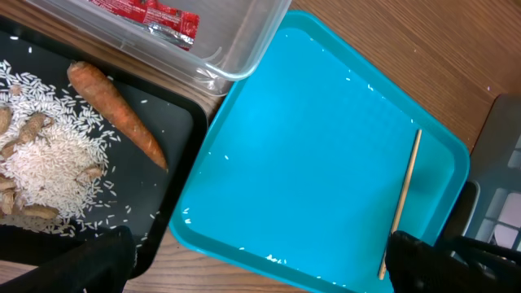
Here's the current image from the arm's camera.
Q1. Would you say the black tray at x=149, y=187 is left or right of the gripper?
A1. Left

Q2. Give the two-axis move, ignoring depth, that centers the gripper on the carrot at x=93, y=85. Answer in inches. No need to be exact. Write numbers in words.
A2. Left by six inches, up by one inch

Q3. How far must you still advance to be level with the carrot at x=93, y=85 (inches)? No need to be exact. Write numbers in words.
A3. Six inches

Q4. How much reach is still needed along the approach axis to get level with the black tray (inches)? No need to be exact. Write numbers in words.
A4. Six inches

